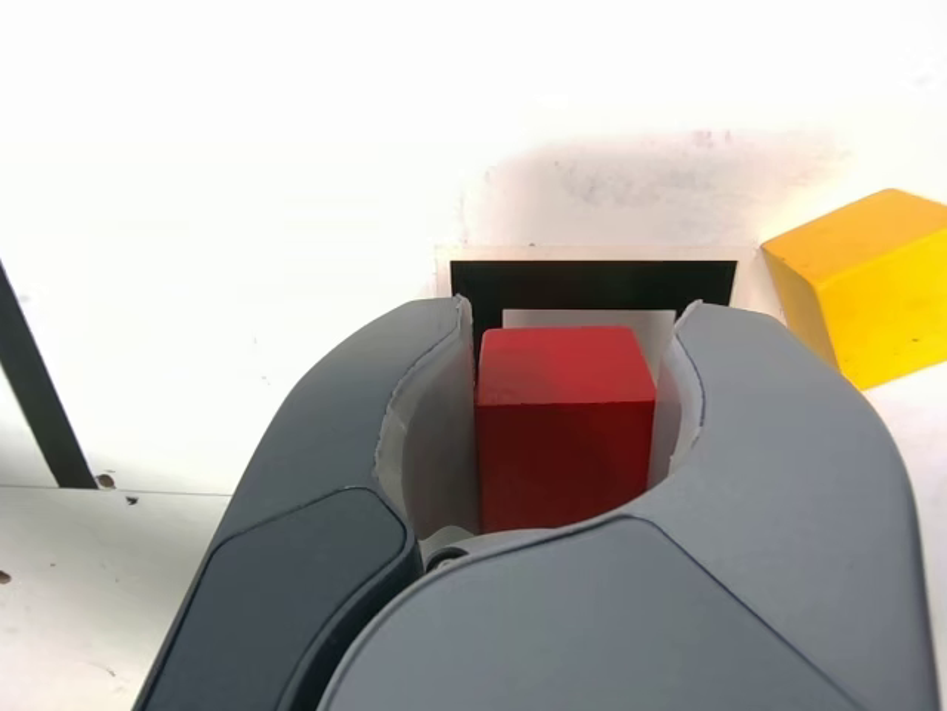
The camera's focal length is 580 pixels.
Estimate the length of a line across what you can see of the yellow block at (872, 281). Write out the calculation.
Physical size ≈ 5.4 cm
Endpoints: (846, 207), (905, 373)
Size in pixels = √((905 − 846)² + (373 − 207)²) = 176 px
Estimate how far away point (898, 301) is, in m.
0.15
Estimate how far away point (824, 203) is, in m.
0.18
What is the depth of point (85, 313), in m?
0.22
